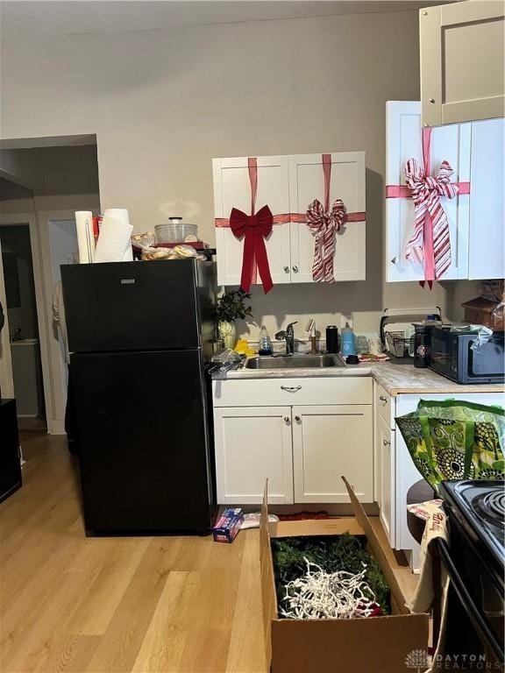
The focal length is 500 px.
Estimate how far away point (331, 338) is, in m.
3.09
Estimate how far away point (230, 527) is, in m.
2.69
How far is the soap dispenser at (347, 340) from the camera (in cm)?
304.1
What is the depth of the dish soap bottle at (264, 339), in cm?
313.7
